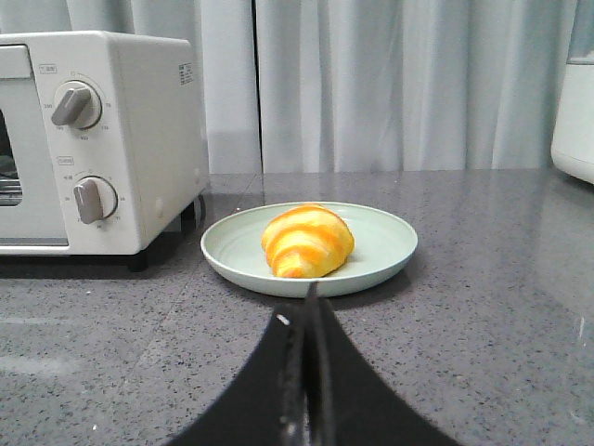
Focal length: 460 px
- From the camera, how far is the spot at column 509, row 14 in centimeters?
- 67.9 centimetres
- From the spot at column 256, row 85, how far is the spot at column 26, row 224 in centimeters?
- 44.3 centimetres
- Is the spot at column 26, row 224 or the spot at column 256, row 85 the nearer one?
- the spot at column 26, row 224
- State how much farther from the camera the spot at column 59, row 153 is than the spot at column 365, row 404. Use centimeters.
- 29.5 centimetres
